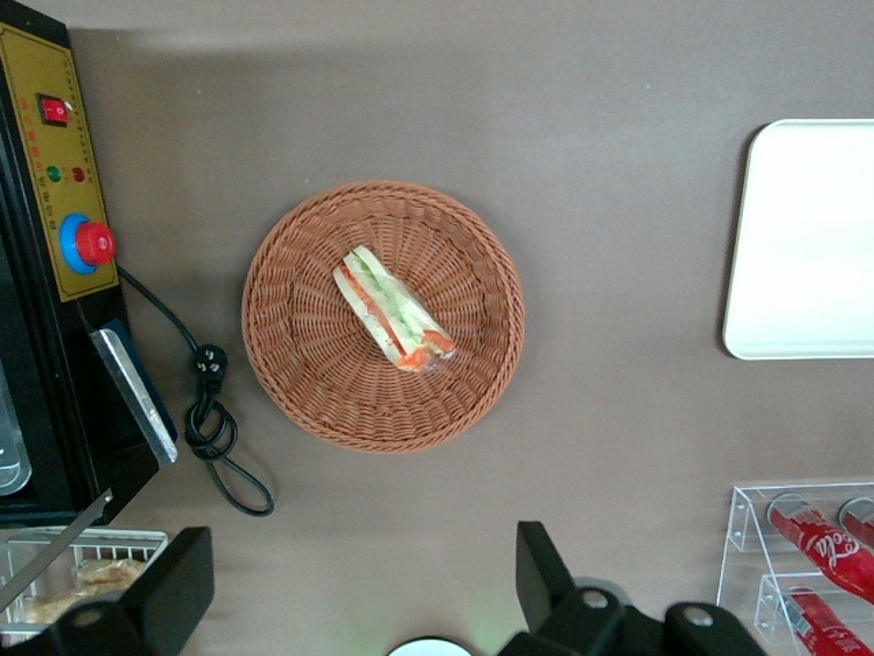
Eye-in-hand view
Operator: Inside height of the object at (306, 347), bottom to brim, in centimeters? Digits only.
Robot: 4.1
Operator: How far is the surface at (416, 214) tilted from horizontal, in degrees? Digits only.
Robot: 44
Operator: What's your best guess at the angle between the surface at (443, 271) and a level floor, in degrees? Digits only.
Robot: 2
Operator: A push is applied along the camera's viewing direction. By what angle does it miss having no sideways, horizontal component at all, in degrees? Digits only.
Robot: 14
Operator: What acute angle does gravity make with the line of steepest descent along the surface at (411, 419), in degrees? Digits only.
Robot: 50
